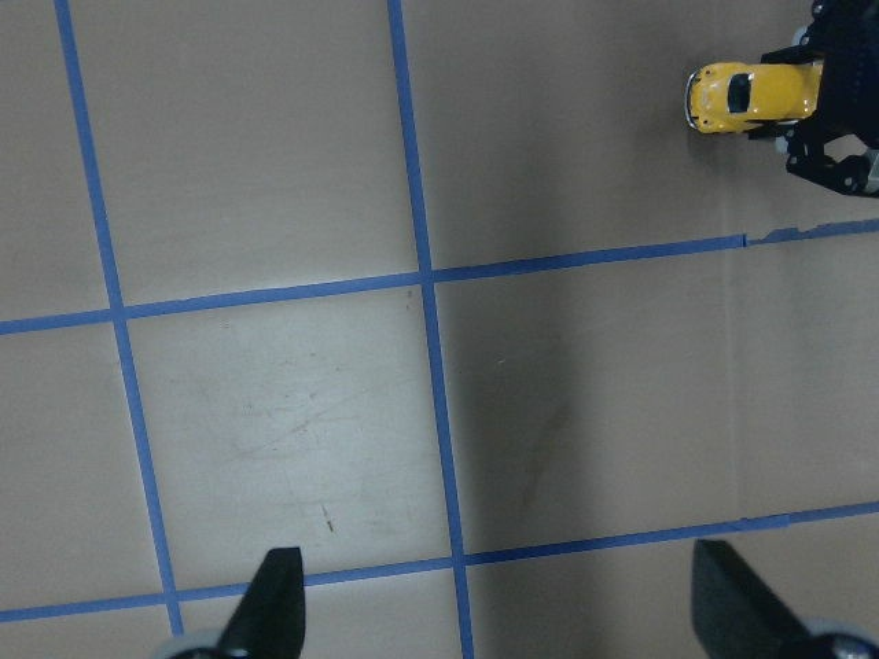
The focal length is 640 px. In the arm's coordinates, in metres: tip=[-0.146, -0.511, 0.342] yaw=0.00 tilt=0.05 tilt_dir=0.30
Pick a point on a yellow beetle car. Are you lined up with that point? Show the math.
Yellow beetle car: pixel (731, 96)
Going straight down, the gripper lands at: (442, 360)
Error right in the image ≈ 0.198 m
Error up in the image ≈ 0.185 m
Image right, in the arm's axes = (cos(yaw), sin(yaw)) = (cos(0.00), sin(0.00)) = (1.000, 0.000)
Image up, in the arm's axes = (-sin(yaw), cos(yaw)) = (0.000, 1.000)
Move = error right · image right + error up · image up = 0.198 · (1.000, 0.000) + 0.185 · (0.000, 1.000) = (0.198, 0.185) m
Target = tip + move = (-0.146, -0.511) + (0.198, 0.185) = (0.052, -0.326) m
Length of the move = √(0.198² + 0.185²) = 0.271 m
Lined up (within 0.02 m)? 0.271 ≥ 0.02, so no
